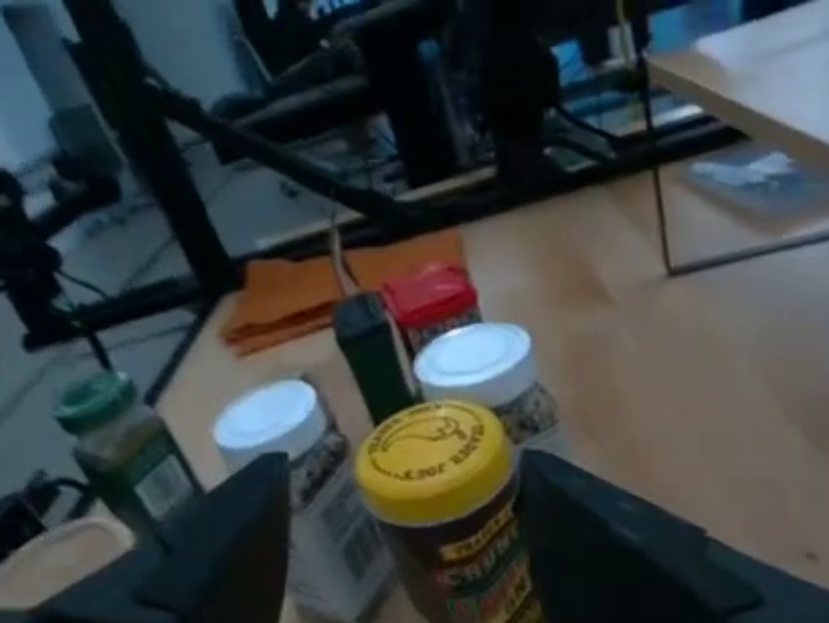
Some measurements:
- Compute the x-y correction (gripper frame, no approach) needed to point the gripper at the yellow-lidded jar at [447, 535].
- 0.021 m to the right; 0.058 m down
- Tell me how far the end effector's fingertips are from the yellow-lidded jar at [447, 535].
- 0.092 m
